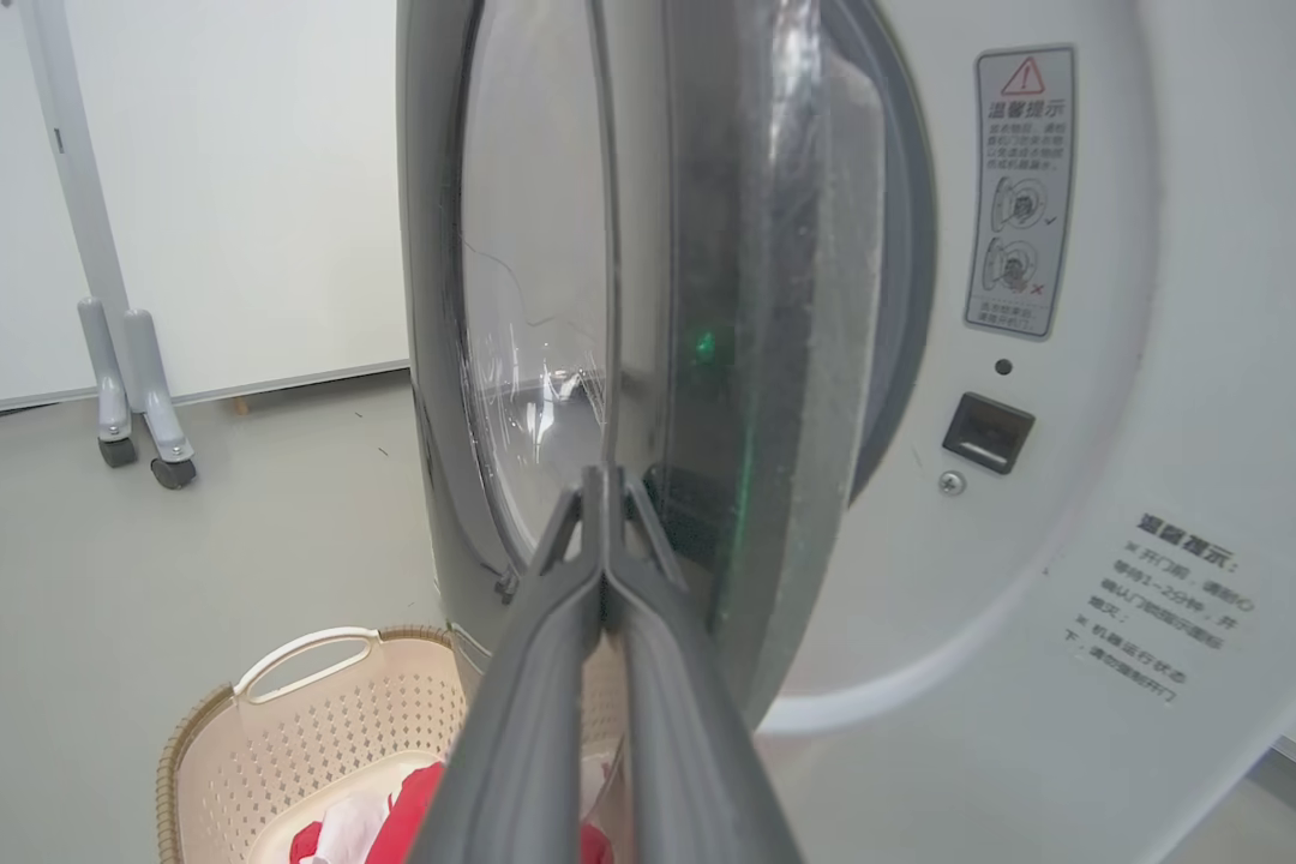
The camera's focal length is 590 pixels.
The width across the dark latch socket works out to 1.8 cm.
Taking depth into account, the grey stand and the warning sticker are 115.4 cm apart.
